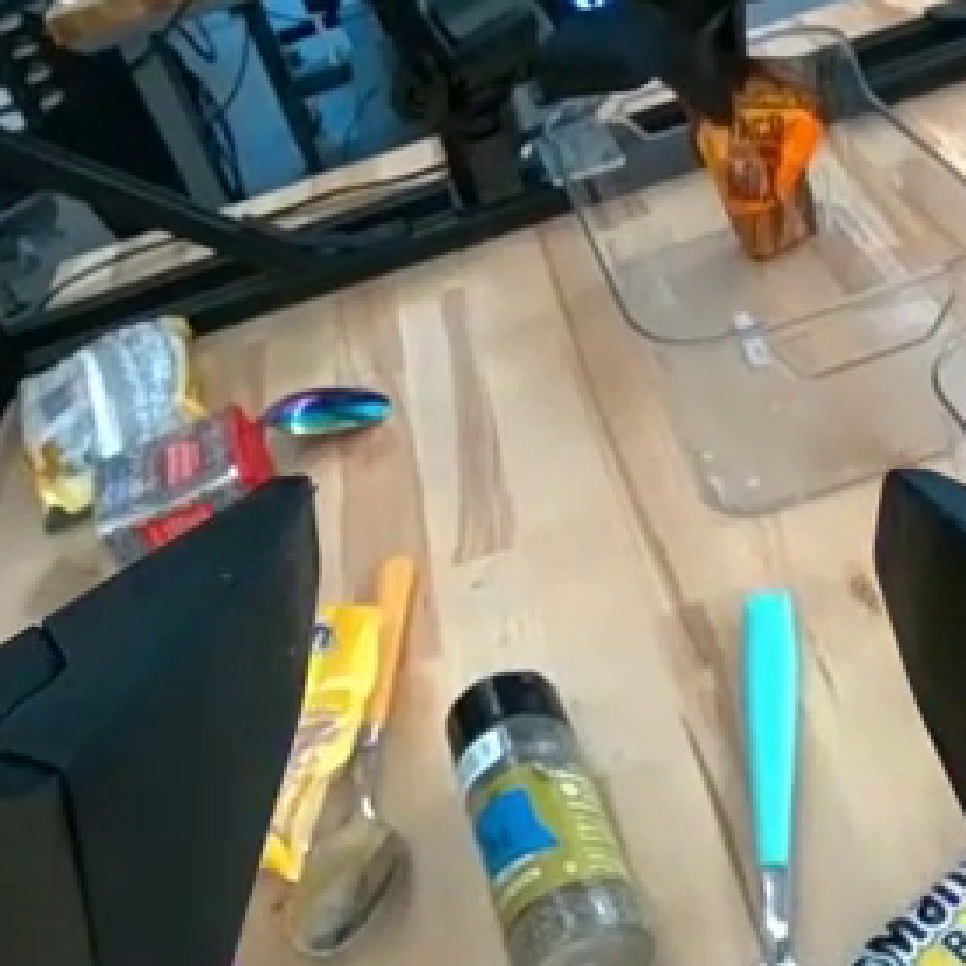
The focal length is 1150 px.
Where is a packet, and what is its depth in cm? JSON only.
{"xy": [761, 176], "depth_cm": 62.1}
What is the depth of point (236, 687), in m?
0.086
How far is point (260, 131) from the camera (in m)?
2.749
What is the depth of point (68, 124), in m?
1.796
